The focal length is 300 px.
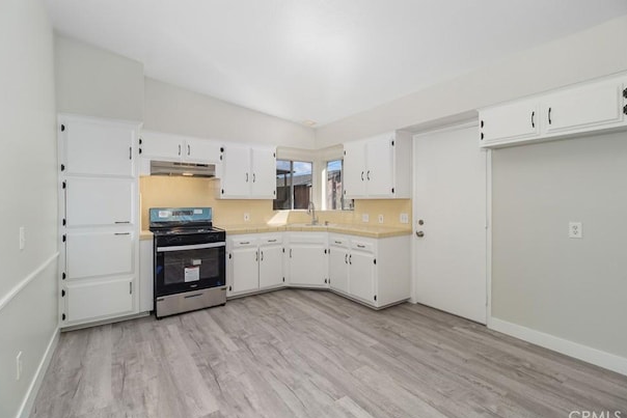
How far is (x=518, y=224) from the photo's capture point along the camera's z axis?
289cm

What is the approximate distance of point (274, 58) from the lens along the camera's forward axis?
300cm

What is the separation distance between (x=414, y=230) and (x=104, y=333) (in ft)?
11.9

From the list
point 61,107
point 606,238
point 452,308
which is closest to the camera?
point 606,238

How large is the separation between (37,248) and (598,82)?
427 centimetres

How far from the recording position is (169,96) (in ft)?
12.6

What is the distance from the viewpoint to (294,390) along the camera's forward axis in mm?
2105

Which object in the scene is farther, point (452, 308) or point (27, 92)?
point (452, 308)

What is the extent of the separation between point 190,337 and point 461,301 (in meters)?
2.88

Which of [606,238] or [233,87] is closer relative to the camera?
[606,238]

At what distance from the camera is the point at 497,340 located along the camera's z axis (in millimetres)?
2835

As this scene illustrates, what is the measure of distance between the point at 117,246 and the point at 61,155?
1.04 m

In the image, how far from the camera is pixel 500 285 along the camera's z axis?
3037 mm

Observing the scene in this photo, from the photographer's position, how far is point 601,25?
85.9 inches

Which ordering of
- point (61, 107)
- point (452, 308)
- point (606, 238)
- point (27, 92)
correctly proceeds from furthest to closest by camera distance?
point (452, 308) > point (61, 107) > point (606, 238) > point (27, 92)

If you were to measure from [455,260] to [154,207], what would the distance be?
369 cm

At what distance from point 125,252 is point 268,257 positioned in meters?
1.71

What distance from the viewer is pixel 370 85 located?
3413mm

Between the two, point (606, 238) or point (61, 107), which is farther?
point (61, 107)

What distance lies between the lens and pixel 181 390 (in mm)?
2095

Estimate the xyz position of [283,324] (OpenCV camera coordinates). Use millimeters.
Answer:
(-314, 1218, 3206)

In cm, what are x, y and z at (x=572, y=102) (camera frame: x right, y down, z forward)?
(200, -83, 234)

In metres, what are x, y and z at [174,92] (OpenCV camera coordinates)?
(-1.80, -1.51, 3.87)
